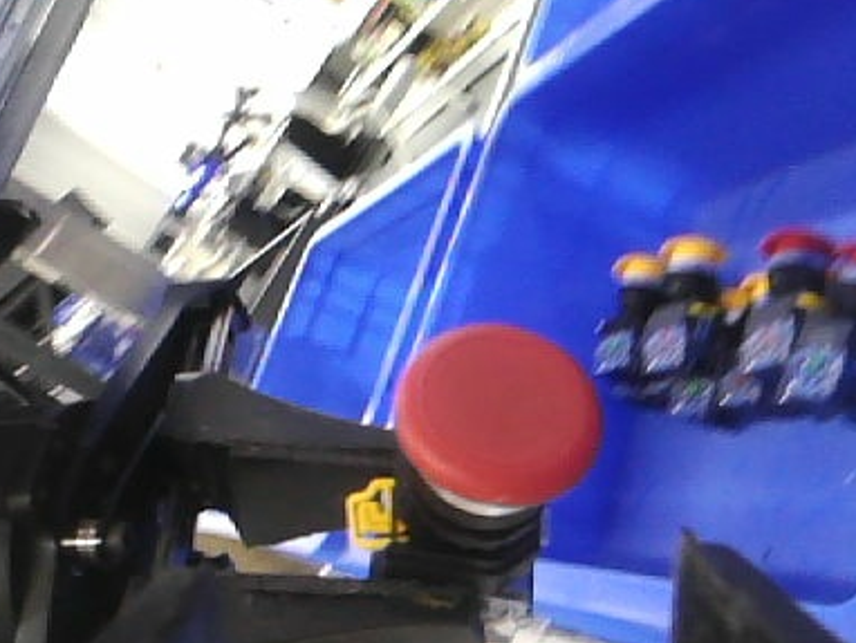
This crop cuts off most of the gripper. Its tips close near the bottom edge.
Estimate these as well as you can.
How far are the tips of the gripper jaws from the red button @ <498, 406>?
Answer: ~8.3 cm
